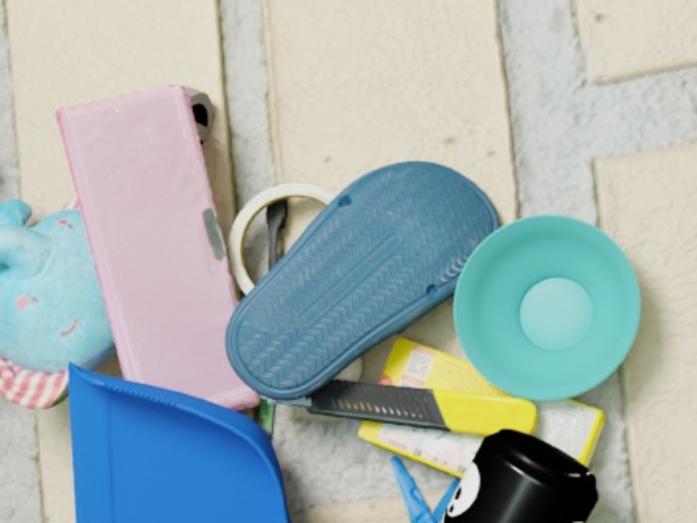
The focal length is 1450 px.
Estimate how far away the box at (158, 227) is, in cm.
100.4
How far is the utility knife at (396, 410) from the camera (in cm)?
97.2
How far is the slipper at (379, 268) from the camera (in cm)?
98.2
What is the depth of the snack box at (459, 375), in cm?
97.8
